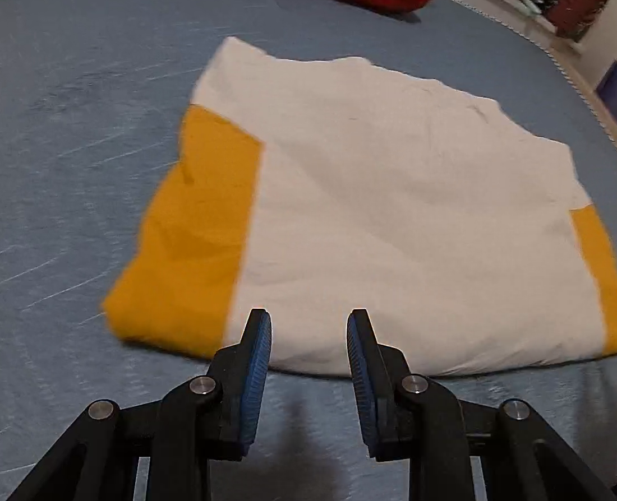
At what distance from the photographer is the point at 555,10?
92.3cm

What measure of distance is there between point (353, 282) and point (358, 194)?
0.099 m

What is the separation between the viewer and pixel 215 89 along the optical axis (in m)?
0.338

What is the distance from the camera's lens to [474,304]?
0.277 meters

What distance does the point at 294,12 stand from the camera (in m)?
0.555

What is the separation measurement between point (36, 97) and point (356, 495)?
0.537 metres

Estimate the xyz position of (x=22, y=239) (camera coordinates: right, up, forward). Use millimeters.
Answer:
(-254, 4, 230)

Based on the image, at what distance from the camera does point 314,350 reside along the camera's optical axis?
0.791ft

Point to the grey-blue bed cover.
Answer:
(4, 195)

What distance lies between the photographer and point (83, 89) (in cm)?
32.7

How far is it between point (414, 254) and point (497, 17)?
4.349 ft

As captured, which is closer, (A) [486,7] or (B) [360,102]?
(B) [360,102]

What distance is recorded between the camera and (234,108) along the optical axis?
321 millimetres

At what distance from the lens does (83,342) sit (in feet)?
0.699

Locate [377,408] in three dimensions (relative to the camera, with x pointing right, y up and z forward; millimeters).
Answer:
(17, -39, 78)

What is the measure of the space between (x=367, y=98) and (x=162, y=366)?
1.164 feet

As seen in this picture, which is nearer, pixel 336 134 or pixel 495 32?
pixel 336 134

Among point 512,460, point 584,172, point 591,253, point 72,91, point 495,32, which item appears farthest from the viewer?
point 495,32
